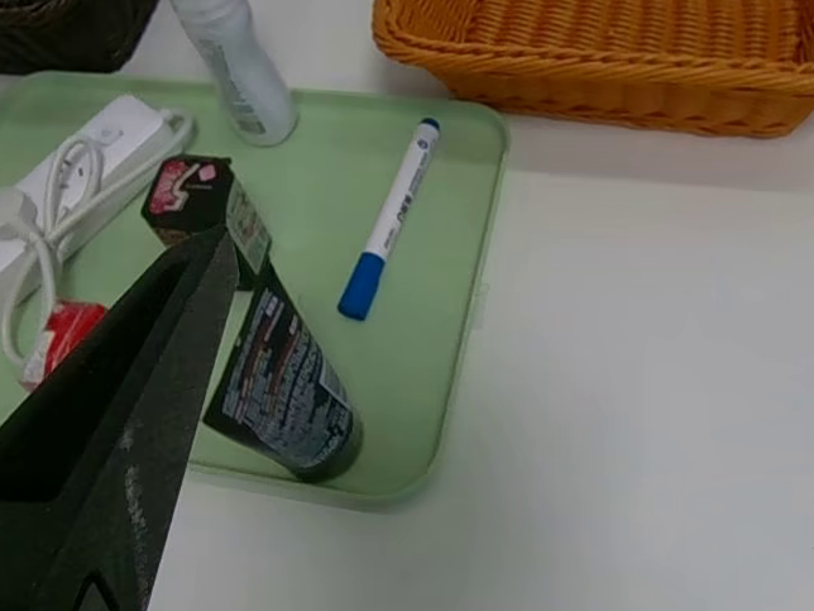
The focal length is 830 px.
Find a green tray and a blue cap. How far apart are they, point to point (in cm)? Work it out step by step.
Green tray: pixel (319, 178), depth ~ 53.4 cm
Blue cap: pixel (369, 267), depth ~ 47.9 cm
Gap across the image ~ 7.1 cm
Depth gap = 53.4 - 47.9 = 5.5 cm
Straight-line distance = sqrt(gap across the image**2 + depth gap**2) = sqrt(7.1**2 + 5.5**2) = 9.0 cm
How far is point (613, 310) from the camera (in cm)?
46.7
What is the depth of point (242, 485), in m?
0.435
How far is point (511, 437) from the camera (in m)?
0.434
